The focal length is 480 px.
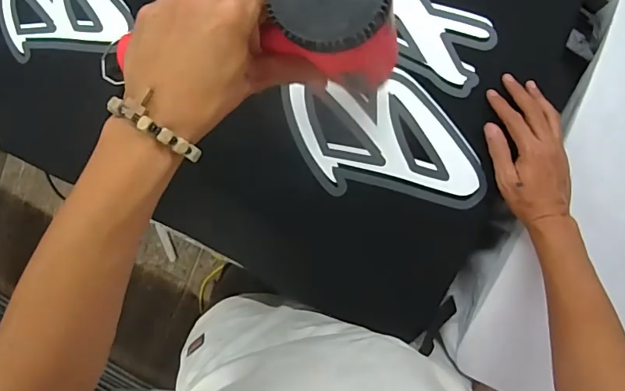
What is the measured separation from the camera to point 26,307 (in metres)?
0.262

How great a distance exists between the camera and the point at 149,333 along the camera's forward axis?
4.348 feet

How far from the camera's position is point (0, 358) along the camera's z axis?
9.96 inches

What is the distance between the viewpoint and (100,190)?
0.896 feet

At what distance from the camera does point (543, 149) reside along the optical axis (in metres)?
0.471

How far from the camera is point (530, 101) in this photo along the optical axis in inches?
19.49

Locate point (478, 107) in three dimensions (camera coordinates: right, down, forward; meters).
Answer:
(0.186, -0.105, 0.519)

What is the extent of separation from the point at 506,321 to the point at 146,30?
0.491 metres

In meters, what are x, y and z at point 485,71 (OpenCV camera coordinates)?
(0.198, -0.149, 0.518)

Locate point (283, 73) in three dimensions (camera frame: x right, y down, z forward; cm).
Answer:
(-1.9, -8.5, 32.6)

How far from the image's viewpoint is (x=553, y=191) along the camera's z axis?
474mm

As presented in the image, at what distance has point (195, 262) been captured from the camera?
1.373m

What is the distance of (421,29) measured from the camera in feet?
1.707
